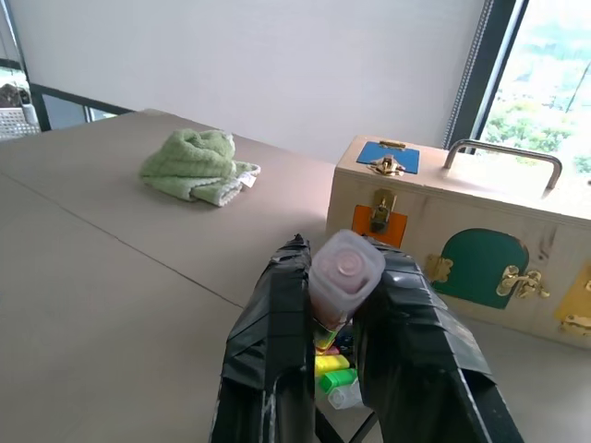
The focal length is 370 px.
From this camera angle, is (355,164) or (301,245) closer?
(301,245)

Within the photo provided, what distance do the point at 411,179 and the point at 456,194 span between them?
0.039 metres

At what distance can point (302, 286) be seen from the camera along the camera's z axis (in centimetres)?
7.0

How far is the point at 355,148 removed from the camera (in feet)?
1.248

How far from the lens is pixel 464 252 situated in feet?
1.059

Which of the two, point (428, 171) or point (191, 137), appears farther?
point (191, 137)

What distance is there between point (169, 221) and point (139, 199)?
7.4 cm

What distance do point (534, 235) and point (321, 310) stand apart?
296 millimetres

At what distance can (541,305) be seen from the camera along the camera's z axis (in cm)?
31.8

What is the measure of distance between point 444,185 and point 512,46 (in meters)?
0.490

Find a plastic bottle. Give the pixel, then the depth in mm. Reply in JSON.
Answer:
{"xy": [344, 272], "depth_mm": 69}

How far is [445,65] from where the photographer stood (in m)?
0.616

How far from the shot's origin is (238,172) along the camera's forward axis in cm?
53.9

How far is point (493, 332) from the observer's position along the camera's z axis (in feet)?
1.098

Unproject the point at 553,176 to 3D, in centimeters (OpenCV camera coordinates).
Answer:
(23.4, -3.9, 32.1)

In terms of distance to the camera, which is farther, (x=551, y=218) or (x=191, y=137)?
(x=191, y=137)

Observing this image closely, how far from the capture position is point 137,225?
442 millimetres

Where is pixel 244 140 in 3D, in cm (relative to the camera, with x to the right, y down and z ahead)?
(-9.5, -16.2, 73.6)
